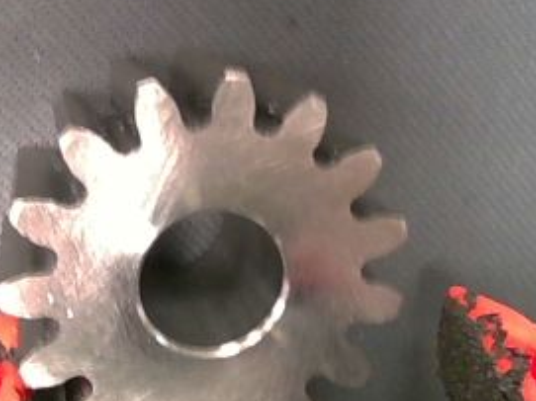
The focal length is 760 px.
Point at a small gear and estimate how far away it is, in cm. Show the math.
Position in the image: (230, 166)
Endpoints: (68, 129), (310, 380)
Span in the image = sqrt((310 - 68)^2 + (380 - 129)^2) = 349 px
Physical span: about 3.8 cm
Distance = focal length * physical span / span in the image = 760 * 3.8 / 349 = 8.3 cm
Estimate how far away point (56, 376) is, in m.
0.08
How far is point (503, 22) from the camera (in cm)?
11.0
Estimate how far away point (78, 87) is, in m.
0.10
